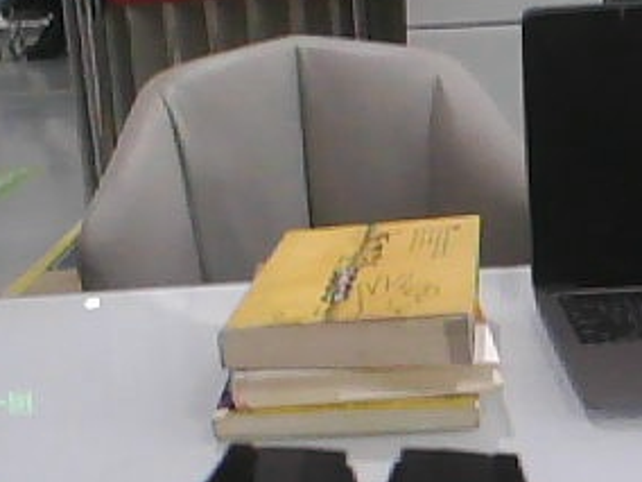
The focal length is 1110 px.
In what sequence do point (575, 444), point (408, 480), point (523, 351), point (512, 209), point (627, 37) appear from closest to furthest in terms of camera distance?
point (408, 480)
point (575, 444)
point (523, 351)
point (627, 37)
point (512, 209)

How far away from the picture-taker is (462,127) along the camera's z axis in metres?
1.144

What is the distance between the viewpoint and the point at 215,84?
1.189 meters

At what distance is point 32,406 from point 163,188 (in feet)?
1.506

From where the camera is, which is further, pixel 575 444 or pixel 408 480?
pixel 575 444

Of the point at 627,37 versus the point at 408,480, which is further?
the point at 627,37

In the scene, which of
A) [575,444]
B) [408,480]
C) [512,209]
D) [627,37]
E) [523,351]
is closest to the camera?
[408,480]

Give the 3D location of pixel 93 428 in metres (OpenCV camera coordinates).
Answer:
(-0.136, 0.112, 0.668)

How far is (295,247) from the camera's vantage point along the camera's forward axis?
2.586 ft

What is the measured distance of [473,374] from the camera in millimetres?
627

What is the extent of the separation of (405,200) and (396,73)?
13.7 cm

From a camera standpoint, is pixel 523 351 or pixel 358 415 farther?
pixel 523 351

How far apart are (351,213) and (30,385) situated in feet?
1.674

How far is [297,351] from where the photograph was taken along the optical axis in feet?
2.066

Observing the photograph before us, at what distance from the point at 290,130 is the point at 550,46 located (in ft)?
1.424

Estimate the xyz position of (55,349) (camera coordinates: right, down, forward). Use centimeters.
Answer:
(-19.1, 7.8, 80.8)

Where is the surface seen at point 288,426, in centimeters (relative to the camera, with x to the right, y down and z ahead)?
(-1.9, 10.6, 63.2)

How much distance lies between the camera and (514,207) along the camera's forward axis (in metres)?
1.095

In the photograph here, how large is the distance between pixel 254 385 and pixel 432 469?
533 millimetres

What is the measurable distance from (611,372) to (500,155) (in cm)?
48.0

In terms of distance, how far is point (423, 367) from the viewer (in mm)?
625

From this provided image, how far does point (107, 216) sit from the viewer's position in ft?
3.581

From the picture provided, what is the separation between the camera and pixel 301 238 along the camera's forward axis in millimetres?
813
